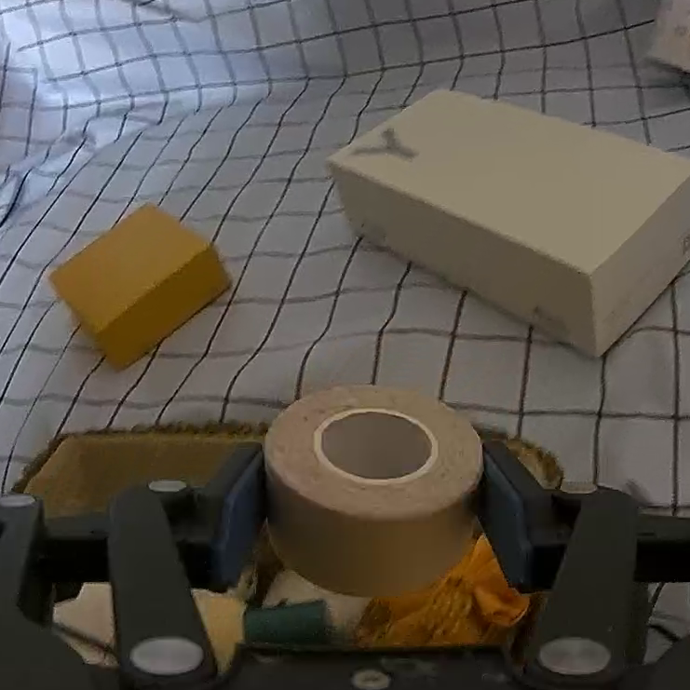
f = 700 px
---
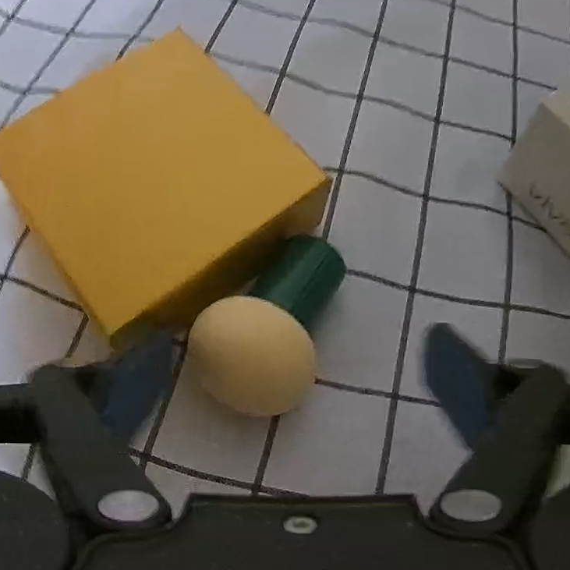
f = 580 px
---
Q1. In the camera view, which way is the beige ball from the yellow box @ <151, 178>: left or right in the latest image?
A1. right

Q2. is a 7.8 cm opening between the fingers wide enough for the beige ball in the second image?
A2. yes

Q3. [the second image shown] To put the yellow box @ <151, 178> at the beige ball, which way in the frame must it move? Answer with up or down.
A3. down

